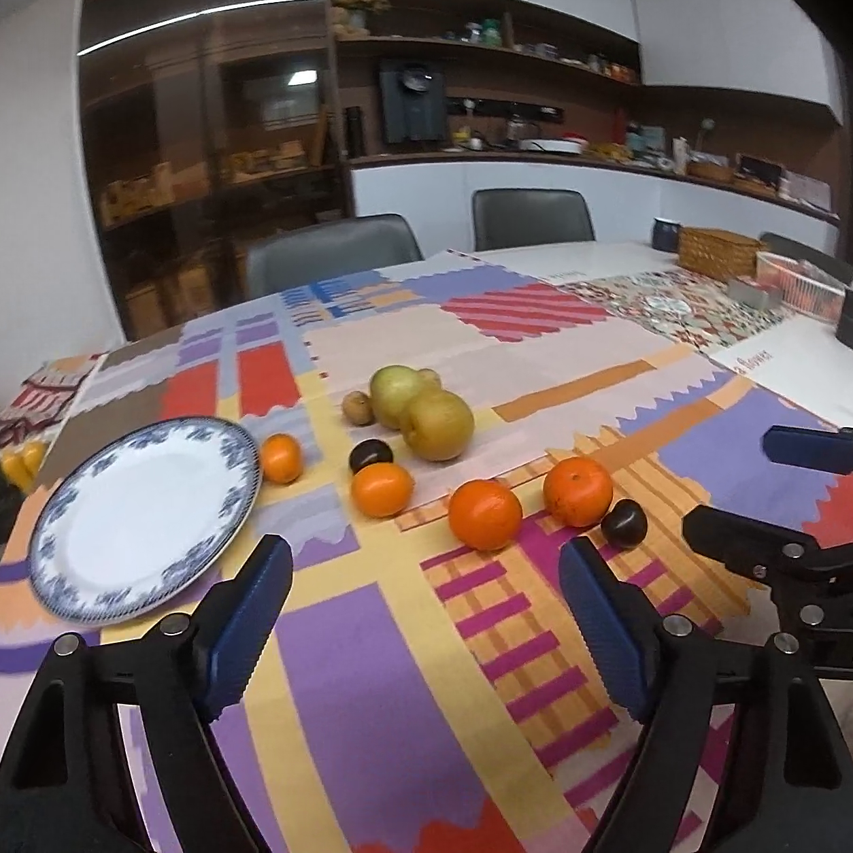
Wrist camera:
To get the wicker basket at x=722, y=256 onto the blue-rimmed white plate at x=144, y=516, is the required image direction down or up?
Down.
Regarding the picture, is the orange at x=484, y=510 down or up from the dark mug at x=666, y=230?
Down.
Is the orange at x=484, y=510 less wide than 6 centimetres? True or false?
True.
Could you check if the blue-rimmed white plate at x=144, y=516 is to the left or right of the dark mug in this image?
Left.
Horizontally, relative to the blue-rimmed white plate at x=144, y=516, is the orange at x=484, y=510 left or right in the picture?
Right.
